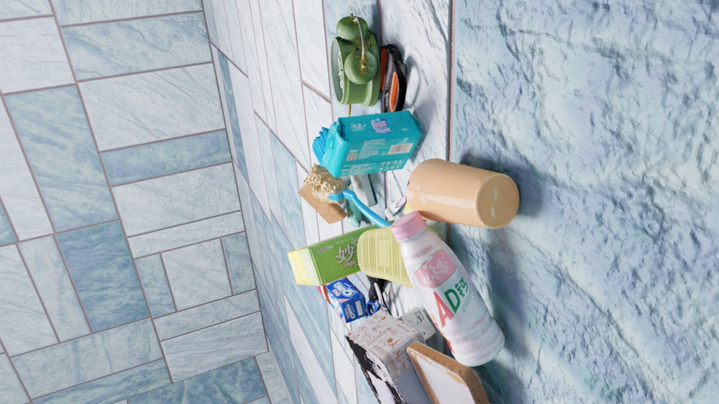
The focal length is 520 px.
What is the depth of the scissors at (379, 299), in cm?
98.6
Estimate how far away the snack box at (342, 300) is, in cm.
124.1
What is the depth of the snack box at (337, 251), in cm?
95.8
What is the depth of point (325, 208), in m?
1.040
